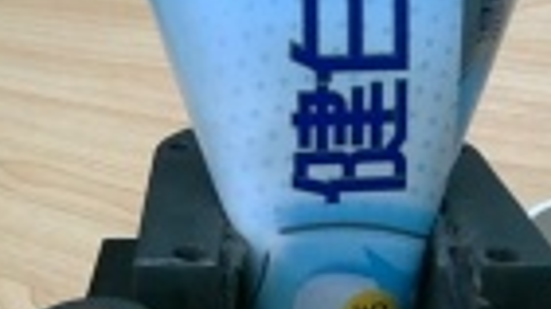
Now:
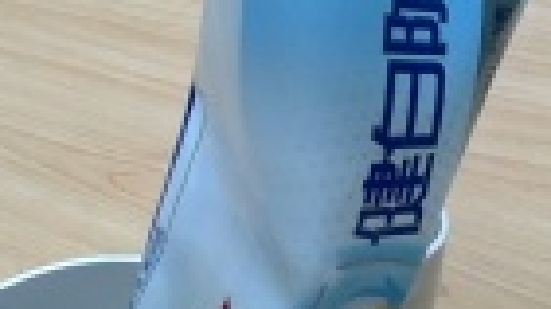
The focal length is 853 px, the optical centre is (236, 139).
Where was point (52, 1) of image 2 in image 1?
[156, 58]
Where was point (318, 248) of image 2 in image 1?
moved
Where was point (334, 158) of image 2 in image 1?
moved
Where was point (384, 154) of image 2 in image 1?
moved
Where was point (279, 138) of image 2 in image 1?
moved
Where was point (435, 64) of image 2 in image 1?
moved
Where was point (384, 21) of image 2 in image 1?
moved
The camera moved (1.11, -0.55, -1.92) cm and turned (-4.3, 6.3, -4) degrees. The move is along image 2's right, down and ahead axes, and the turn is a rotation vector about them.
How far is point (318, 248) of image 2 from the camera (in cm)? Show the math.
In image 1: it moved, so can't triangulate
Depth ~ 9.6 cm
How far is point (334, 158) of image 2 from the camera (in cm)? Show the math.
In image 1: it moved, so can't triangulate
Depth ~ 9.4 cm
